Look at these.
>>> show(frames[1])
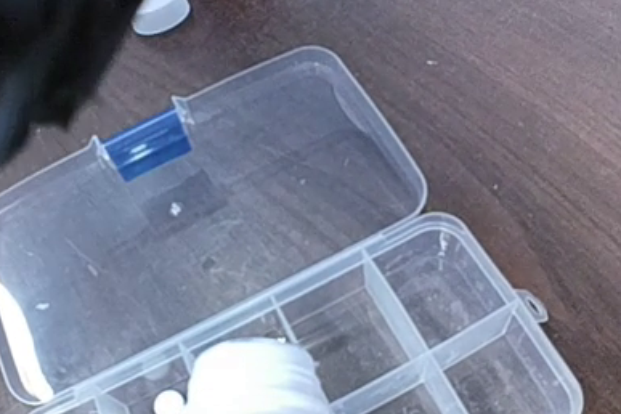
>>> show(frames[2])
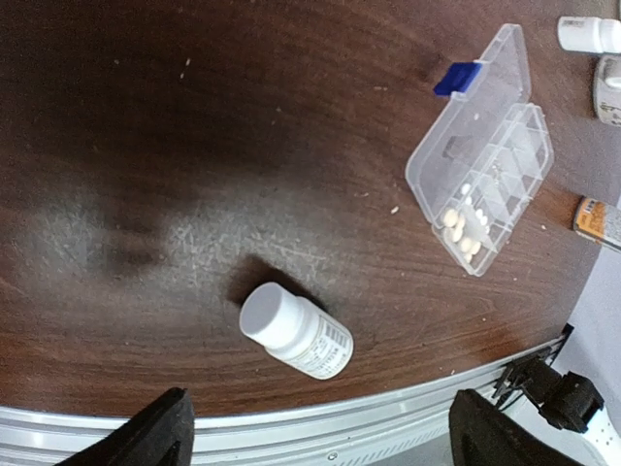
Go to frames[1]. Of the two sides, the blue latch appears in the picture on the left.
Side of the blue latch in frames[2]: right.
